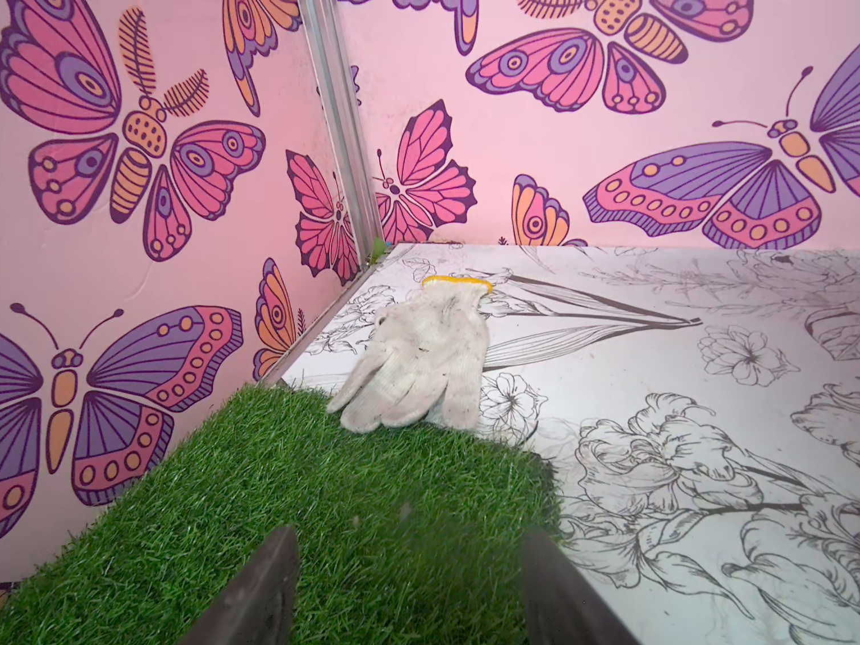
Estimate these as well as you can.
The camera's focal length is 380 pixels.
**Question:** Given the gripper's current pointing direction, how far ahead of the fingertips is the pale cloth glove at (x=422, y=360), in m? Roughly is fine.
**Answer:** about 0.23 meters

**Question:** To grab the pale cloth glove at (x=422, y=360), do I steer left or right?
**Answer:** right

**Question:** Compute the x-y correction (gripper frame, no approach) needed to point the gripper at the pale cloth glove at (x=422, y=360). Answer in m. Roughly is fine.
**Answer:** 0.01 meters right, 0.08 meters down

